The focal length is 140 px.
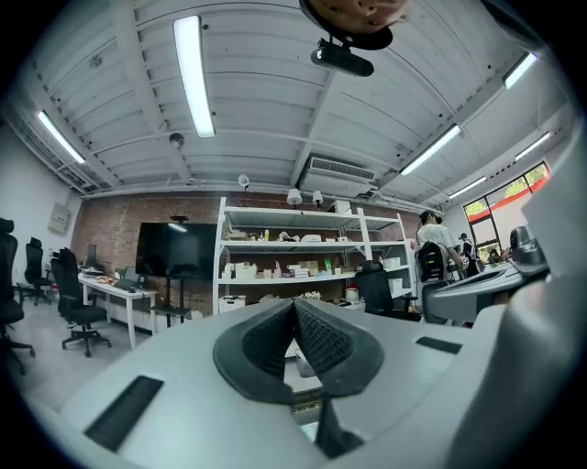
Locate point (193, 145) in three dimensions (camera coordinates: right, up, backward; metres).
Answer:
(-1.521, 1.360, -1.655)

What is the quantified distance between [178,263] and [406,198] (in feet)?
17.350

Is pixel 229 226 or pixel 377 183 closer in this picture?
pixel 229 226

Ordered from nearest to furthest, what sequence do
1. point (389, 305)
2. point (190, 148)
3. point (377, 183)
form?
1. point (389, 305)
2. point (190, 148)
3. point (377, 183)

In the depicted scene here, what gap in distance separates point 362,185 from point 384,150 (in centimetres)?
73.6

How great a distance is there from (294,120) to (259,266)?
2111mm

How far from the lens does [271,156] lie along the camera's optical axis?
82.24 inches

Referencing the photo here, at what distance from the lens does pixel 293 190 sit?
1896mm

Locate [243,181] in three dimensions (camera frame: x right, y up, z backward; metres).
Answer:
(-0.649, 0.679, -1.716)

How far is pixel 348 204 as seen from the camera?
210.8 centimetres

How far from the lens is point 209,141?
5.449 feet

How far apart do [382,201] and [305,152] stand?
2.172m

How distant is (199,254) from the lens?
1528mm

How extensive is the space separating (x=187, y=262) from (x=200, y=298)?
669 mm

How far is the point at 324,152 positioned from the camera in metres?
2.021

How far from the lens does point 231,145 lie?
1798mm

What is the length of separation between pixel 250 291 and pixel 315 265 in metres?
1.016

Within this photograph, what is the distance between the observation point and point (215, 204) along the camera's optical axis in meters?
2.222

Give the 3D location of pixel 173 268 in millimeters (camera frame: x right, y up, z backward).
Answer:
(-1486, -452, -1391)

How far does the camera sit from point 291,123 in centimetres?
152.7

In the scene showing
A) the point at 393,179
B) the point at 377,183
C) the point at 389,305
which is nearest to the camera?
the point at 389,305

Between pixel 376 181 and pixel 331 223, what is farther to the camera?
pixel 376 181

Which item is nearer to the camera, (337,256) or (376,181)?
(337,256)
